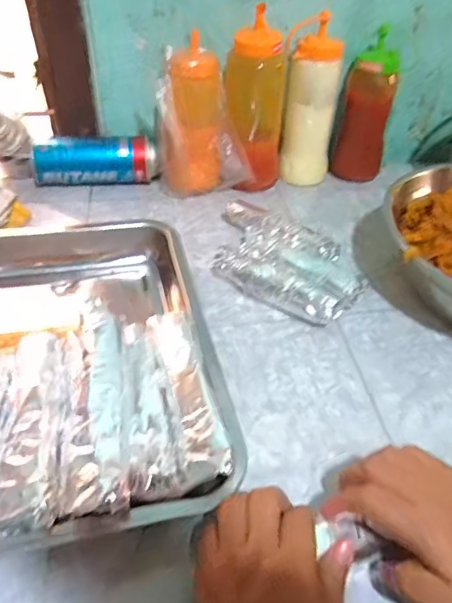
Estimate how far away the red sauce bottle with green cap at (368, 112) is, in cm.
71.6
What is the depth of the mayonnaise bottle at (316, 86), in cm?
68.6
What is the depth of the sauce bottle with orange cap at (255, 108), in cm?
66.2
